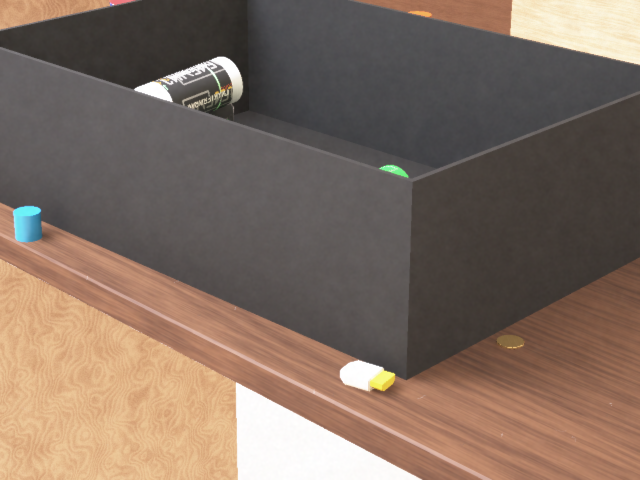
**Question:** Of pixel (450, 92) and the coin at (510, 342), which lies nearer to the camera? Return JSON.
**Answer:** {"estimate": "coin at (510, 342)"}

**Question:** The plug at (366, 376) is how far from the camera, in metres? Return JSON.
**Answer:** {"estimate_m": 1.14}

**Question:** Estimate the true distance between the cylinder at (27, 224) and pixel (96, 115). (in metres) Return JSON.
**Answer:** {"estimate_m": 0.14}

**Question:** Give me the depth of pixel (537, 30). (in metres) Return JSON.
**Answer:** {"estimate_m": 3.62}

